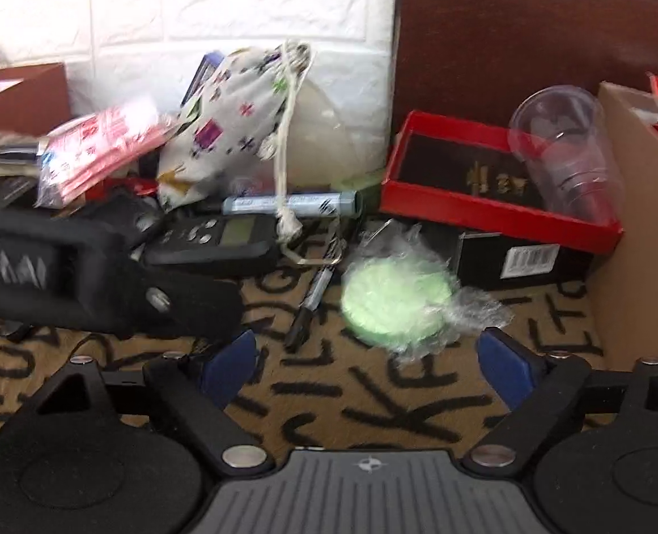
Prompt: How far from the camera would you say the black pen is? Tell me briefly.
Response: Close to 236 millimeters.

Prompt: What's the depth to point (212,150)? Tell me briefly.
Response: About 271 millimeters from the camera.

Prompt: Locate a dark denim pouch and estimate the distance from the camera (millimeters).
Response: This image doesn't seem to have a dark denim pouch in it.

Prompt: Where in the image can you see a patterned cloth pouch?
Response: (234,124)

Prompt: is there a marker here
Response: Yes.

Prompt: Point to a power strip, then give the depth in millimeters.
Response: I can't find the power strip in this picture.

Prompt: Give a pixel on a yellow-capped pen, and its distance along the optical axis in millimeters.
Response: I don't see any yellow-capped pen in this image.

